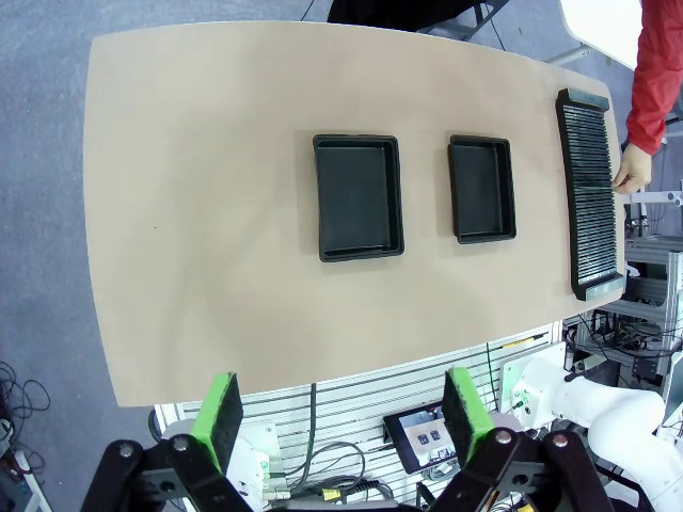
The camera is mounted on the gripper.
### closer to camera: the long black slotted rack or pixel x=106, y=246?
pixel x=106, y=246

